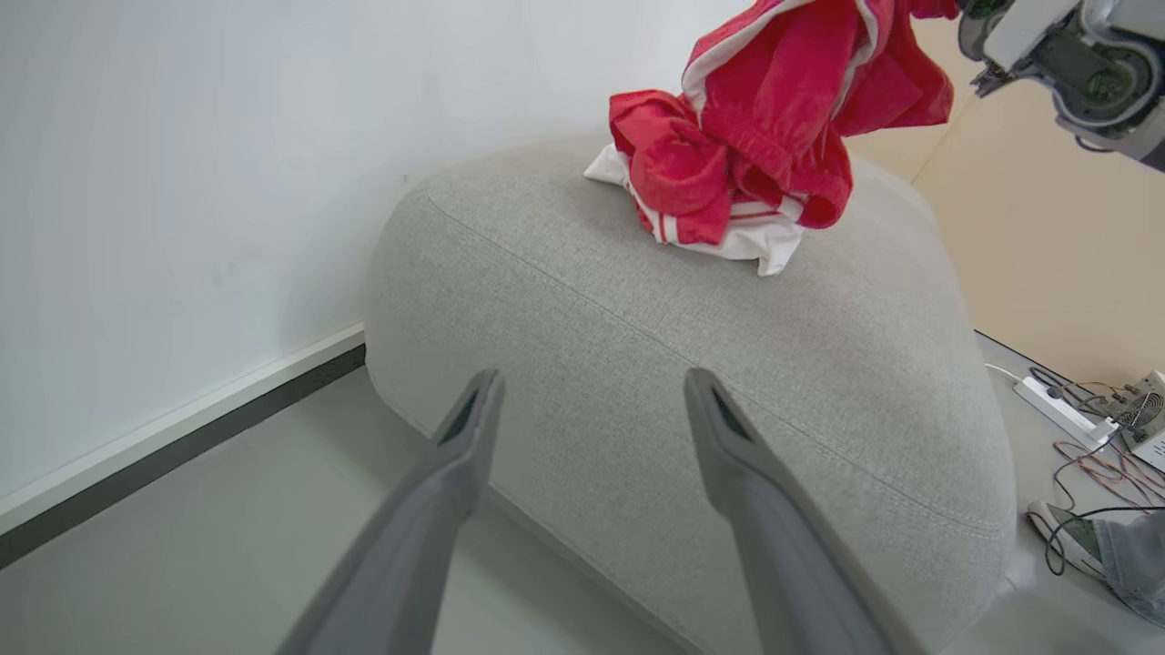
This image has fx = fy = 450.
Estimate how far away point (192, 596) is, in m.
0.37
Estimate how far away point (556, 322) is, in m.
0.32
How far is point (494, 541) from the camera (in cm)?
49.2
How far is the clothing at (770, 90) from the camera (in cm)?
29.5
